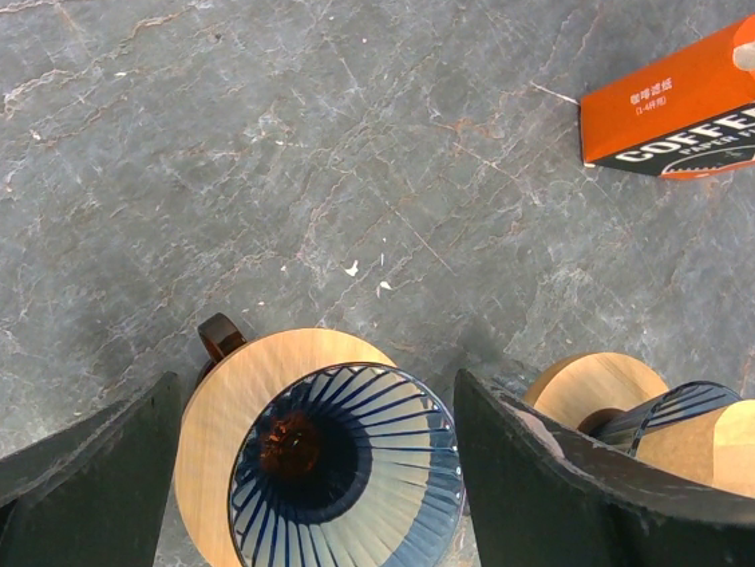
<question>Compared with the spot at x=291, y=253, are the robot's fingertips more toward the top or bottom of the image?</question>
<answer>bottom</answer>
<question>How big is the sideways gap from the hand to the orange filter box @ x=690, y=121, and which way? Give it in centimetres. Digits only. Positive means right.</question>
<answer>24.0</answer>
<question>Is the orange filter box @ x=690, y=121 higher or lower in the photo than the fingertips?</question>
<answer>higher</answer>
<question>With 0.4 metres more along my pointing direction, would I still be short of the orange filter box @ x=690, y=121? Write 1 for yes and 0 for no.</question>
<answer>0</answer>
